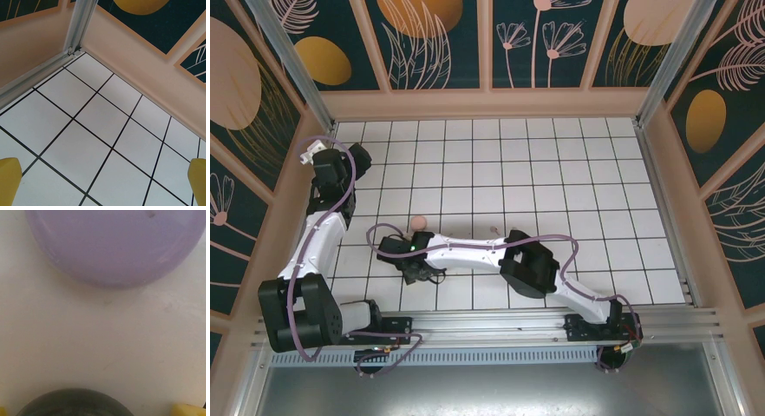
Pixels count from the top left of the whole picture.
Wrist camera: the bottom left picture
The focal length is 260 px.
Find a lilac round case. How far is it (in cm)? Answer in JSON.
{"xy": [115, 222], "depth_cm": 6.3}
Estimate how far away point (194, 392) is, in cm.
9.1
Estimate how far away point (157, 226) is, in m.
0.06
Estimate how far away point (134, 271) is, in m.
0.07
